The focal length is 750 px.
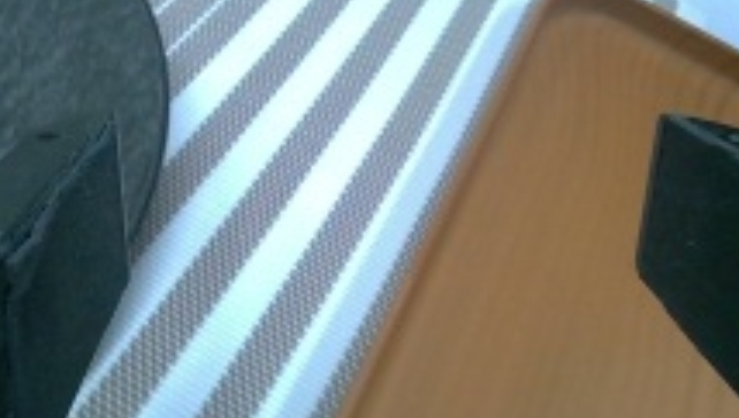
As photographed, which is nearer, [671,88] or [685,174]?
[685,174]

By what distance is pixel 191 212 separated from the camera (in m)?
0.200

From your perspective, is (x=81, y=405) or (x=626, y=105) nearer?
(x=81, y=405)

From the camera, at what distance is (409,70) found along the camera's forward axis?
0.254m

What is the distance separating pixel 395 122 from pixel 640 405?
0.106 meters

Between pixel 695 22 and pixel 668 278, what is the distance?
254 millimetres

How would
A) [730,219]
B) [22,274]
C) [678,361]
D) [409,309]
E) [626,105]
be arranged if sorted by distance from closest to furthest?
[22,274], [730,219], [409,309], [678,361], [626,105]

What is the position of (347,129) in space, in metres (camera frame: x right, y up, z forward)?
(-0.007, 0.025, 0.232)

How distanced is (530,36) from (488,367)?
12.0cm

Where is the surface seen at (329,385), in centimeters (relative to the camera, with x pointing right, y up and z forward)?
(-1.0, -4.3, 18.8)

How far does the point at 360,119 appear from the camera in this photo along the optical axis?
23.6 centimetres

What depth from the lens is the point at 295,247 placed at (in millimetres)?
205

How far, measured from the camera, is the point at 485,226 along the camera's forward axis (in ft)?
0.730

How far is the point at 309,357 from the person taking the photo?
0.622 feet

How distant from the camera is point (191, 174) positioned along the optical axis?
206 millimetres

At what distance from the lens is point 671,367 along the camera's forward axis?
0.217m

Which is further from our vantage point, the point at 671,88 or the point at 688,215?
the point at 671,88

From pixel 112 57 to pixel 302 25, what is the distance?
76 millimetres

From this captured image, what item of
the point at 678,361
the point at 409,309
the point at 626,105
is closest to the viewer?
the point at 409,309

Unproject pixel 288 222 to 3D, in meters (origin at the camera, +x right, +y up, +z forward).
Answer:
(-0.023, -0.004, 0.208)

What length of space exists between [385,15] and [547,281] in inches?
4.32

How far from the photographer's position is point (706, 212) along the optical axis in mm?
93
